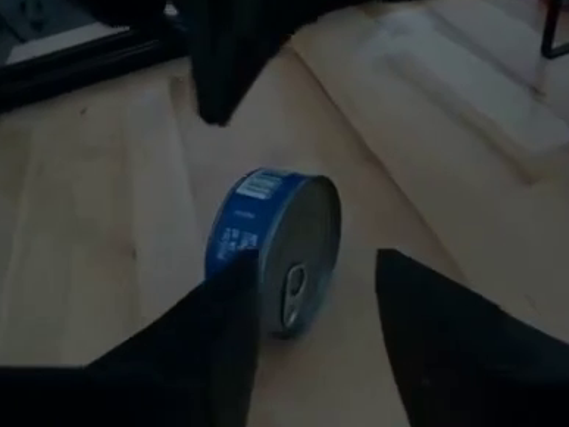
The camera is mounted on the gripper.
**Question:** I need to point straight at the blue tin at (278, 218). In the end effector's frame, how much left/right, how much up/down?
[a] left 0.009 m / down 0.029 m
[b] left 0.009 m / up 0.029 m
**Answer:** a

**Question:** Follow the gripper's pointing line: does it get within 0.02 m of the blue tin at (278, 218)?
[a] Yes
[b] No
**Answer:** b

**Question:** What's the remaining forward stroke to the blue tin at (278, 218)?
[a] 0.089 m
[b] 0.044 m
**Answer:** a

